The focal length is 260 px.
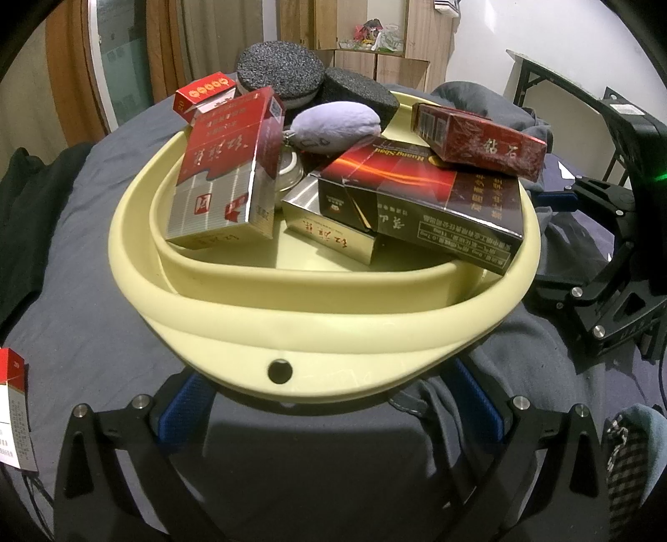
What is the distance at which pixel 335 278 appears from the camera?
10.5cm

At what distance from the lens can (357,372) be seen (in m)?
0.07

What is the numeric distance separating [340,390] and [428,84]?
1796mm

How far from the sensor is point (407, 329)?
0.262 feet

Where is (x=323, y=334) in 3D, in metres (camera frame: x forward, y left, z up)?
(0.078, 0.001, -0.018)

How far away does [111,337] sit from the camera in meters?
0.13

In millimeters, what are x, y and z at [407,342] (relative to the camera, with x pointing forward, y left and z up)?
(79, -26, -22)

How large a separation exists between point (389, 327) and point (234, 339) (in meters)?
0.05

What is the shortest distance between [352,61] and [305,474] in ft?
6.66

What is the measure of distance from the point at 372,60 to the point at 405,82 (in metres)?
0.28

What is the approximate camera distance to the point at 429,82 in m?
1.19

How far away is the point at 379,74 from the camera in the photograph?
1.29 metres

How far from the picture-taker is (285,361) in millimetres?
76

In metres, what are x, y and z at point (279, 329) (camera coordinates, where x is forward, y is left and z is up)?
(0.079, 0.015, -0.017)

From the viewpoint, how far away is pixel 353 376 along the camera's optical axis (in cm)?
7.3

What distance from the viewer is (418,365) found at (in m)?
0.08

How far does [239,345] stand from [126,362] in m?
0.11
